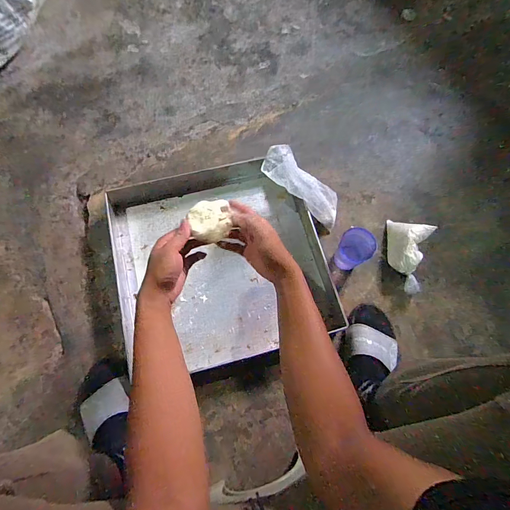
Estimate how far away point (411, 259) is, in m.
0.749
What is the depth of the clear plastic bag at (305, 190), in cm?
77.9
